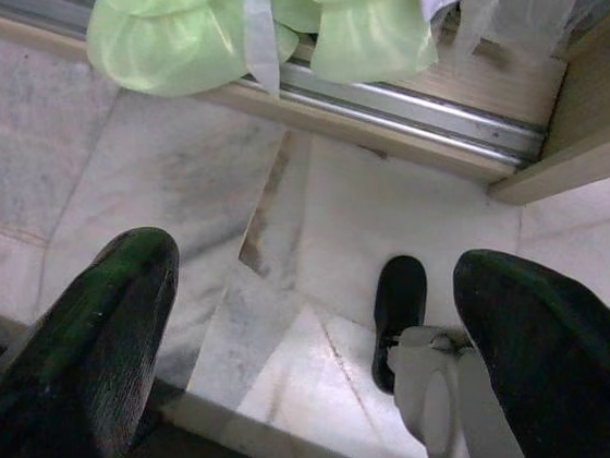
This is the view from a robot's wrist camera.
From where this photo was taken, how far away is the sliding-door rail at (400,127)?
59.6 cm.
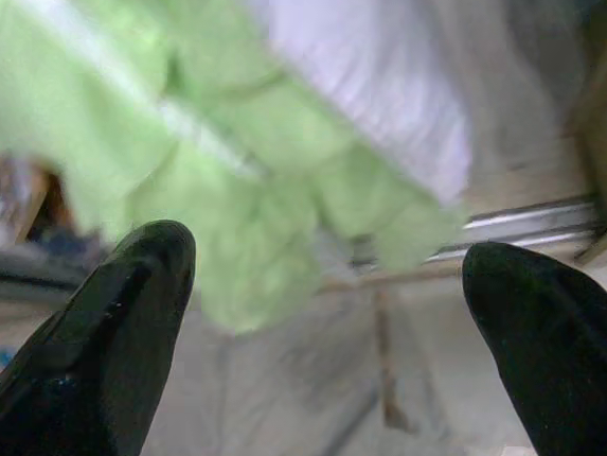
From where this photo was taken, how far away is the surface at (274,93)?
27.9 cm.
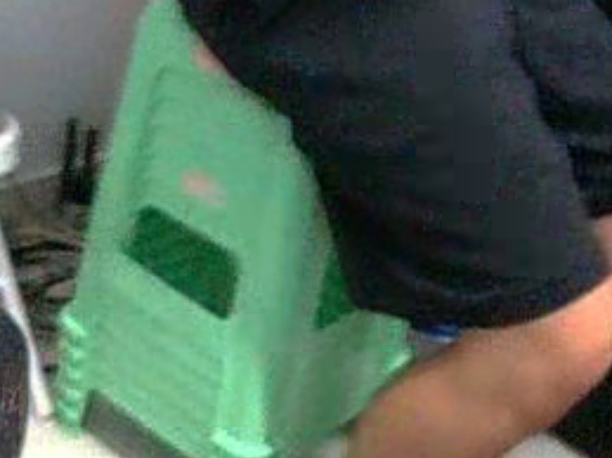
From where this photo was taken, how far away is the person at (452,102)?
75.5 cm.
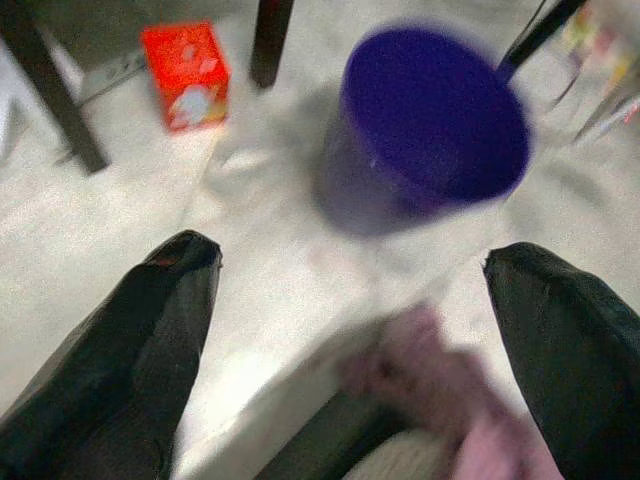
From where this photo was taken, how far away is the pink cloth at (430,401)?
38.8 cm.
